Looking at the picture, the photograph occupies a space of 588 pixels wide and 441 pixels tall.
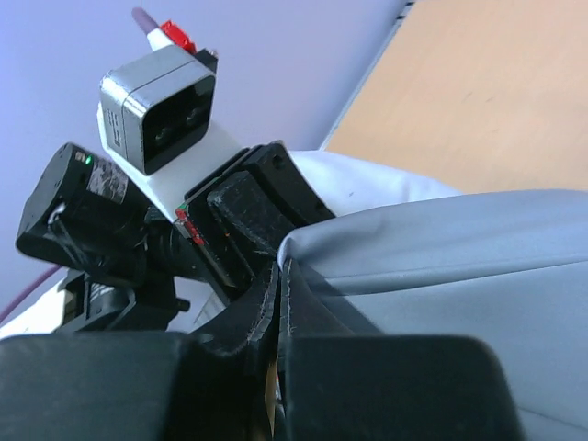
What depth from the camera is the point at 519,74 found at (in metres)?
0.477

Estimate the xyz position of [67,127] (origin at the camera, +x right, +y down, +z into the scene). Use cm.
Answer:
(-32.6, -13.7, 51.4)

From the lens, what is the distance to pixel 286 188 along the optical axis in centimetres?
17.8

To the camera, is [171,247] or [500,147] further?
[500,147]

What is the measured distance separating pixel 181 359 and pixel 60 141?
1.961 ft

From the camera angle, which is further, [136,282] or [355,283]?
[136,282]

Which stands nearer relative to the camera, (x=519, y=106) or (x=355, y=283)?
(x=355, y=283)

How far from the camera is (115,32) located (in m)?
0.492

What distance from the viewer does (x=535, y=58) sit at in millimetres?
471

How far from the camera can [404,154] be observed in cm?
56.4

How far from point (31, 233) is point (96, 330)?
8.6cm

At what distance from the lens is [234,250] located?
0.176 m

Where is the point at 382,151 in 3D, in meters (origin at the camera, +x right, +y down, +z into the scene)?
(0.143, -0.118, 0.596)

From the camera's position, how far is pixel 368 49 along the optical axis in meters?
0.690

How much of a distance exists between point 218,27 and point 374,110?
29.0cm

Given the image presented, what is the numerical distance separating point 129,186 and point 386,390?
0.211 metres

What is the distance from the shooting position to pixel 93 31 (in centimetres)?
48.0

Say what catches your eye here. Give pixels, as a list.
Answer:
- pillow (367,184)
- pillowcase (459,258)
